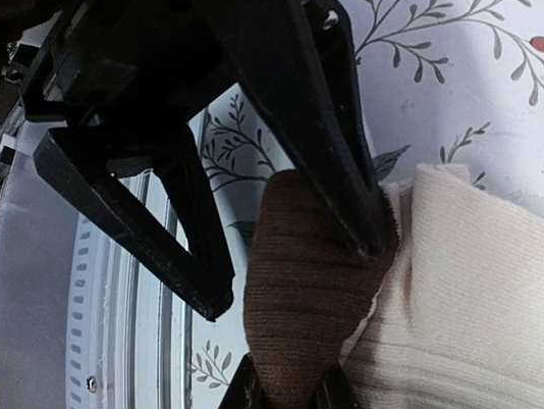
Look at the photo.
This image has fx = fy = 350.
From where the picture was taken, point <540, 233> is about 0.072 m away.
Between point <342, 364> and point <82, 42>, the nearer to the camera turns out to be point <82, 42>.
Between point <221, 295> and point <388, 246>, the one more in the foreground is point <388, 246>.
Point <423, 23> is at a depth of 0.113 m.
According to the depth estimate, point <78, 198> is 0.094 m from the camera.
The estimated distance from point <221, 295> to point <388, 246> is 0.055 m.
